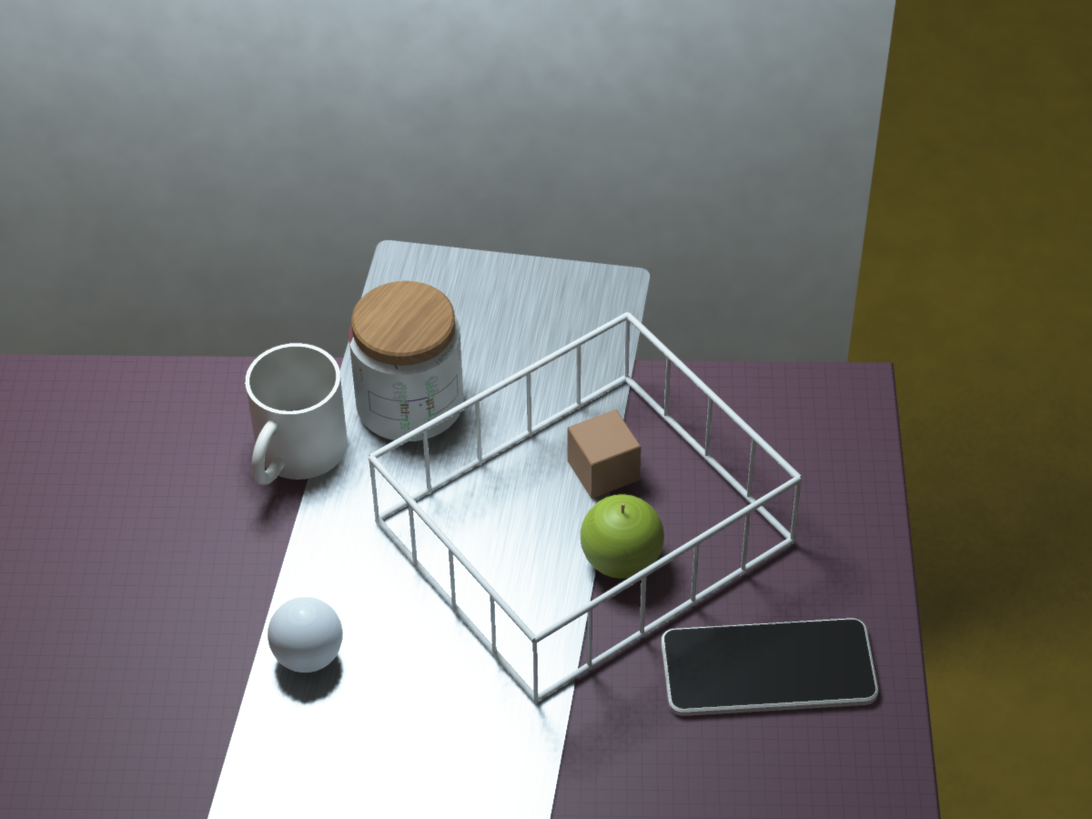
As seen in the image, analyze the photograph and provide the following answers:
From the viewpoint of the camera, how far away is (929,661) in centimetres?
289.1

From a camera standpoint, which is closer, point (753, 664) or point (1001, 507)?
point (753, 664)

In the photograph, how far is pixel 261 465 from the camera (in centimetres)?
181.6

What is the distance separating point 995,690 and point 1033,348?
58.2 cm

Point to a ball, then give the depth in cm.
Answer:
[305,634], 171.3 cm

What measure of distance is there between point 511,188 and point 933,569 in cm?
101.4

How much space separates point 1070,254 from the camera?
3351 millimetres

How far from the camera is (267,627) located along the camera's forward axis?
5.701 feet

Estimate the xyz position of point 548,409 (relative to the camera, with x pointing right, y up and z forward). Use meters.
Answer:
(0.002, 0.000, 1.922)

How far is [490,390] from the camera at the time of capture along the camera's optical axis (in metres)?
1.827

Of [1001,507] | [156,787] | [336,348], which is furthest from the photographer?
[1001,507]

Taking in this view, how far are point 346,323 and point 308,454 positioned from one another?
53.5 centimetres

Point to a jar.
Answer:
(405, 358)

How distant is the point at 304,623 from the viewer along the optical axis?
1.715 metres

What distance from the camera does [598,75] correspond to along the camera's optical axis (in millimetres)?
2117

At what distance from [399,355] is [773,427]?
32.1 centimetres

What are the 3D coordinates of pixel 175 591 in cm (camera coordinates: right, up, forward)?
(-28.8, -14.1, 180.7)

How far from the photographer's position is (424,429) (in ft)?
5.914

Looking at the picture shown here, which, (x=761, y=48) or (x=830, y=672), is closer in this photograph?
(x=830, y=672)
